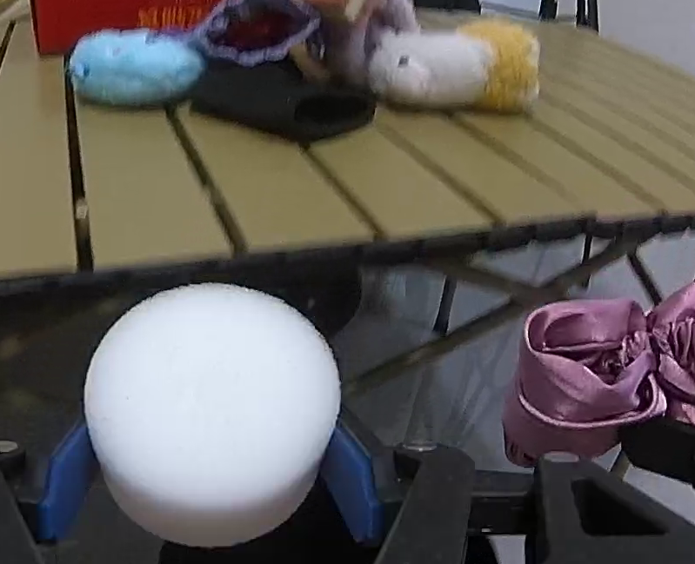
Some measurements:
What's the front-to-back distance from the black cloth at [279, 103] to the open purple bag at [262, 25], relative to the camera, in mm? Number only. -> 56
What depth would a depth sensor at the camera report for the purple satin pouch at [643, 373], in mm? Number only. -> 179
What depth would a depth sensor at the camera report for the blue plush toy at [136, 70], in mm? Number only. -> 358
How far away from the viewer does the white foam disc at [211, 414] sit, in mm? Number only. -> 126
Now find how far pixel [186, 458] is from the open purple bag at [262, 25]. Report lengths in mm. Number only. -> 344
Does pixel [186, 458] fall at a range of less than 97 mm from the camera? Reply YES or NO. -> NO.
